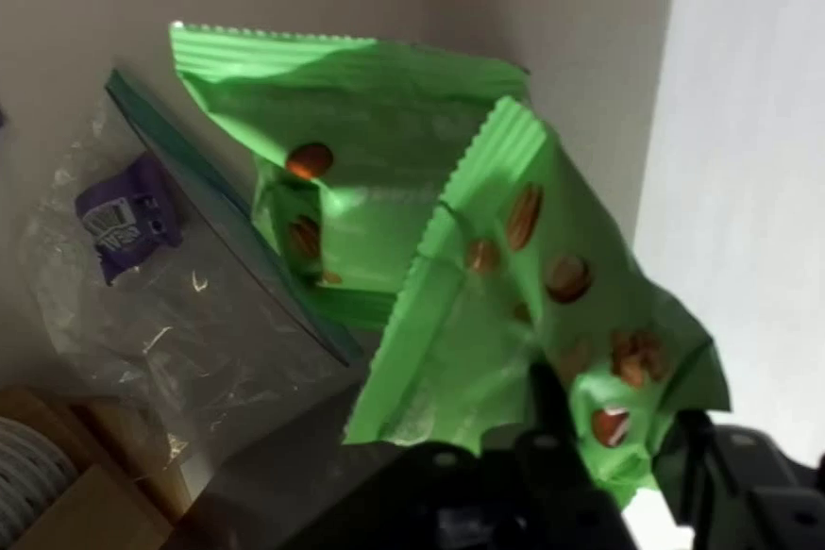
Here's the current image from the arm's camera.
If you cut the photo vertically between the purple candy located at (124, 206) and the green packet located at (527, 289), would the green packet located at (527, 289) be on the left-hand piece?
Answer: no
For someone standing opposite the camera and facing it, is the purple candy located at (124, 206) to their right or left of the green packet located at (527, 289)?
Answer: right
